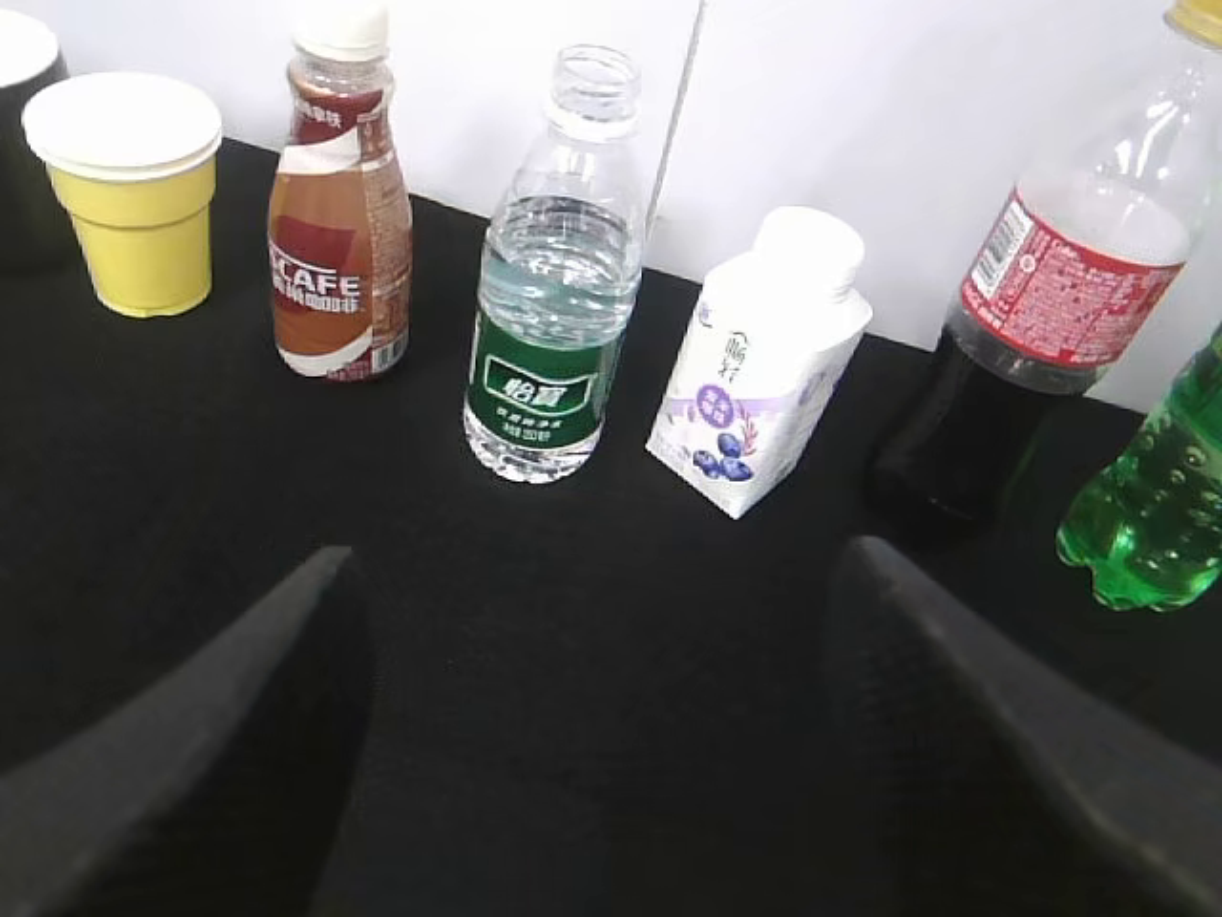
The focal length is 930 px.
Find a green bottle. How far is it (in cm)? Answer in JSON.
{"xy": [1142, 524], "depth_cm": 37.6}
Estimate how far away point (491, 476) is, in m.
0.379
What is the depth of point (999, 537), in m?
0.410
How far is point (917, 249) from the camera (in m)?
0.491
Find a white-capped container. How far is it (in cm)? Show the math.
Position in the image: (778, 319)
Edge pixels: (694, 487), (829, 215)
Span in the image = sqrt((829 - 694)**2 + (487 - 215)**2) = 304 px
Physical span ~ 12.1 cm
Depth = focal length * physical span / span in the image = 930 * 12.1 / 304 = 37.0 cm
